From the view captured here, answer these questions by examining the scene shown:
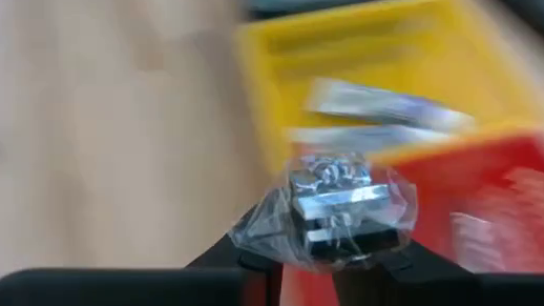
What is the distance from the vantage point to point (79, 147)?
0.817 ft

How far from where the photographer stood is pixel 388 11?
8.98 inches

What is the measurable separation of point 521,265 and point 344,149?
12.0cm

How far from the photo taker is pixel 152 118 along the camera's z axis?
259 millimetres

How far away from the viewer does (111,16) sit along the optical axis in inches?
12.31

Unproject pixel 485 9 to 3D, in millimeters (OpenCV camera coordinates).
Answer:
(195, -130, 300)

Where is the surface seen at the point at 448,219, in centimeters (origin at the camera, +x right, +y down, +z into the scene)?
(11.0, 4.1, 21.0)

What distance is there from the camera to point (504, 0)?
298 millimetres

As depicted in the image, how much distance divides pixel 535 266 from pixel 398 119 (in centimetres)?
11.5

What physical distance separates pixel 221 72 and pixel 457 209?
0.20 meters

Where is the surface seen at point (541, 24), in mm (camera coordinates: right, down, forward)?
(227, -108, 276)

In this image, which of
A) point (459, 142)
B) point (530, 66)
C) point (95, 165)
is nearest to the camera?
point (459, 142)

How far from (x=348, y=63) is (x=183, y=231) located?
171mm

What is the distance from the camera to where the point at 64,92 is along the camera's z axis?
274 millimetres

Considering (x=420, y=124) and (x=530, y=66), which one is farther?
(x=530, y=66)

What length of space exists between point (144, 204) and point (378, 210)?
195mm

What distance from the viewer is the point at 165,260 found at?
0.21m

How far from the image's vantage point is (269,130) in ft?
0.61

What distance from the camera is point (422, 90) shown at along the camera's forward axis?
25.7cm

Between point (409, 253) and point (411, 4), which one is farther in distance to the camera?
point (411, 4)

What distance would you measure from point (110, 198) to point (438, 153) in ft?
0.67

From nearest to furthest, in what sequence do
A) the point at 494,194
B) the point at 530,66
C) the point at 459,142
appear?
the point at 459,142 < the point at 494,194 < the point at 530,66

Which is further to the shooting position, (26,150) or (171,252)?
(26,150)
